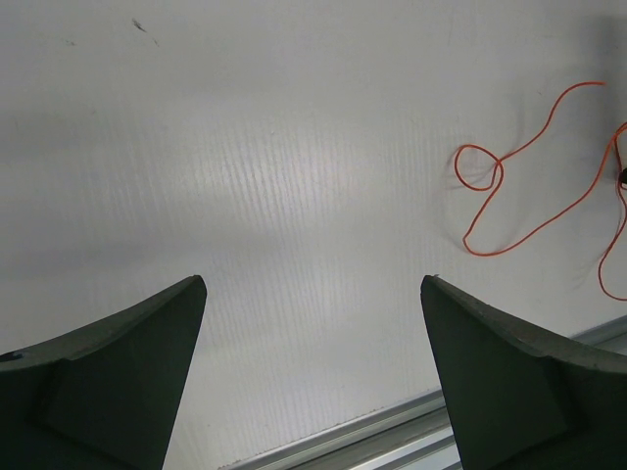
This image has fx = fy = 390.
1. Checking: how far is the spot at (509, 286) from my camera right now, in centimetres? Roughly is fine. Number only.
32
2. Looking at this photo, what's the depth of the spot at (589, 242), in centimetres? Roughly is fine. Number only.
35
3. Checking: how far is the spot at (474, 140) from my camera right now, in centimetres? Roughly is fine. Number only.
29
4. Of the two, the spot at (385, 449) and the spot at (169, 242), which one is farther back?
spot at (385, 449)
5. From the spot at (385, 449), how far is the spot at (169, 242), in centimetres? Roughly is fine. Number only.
23
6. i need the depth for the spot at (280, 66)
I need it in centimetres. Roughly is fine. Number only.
23
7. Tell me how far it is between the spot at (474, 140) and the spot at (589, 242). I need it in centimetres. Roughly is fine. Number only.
17
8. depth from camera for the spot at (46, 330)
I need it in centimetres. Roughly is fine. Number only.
20
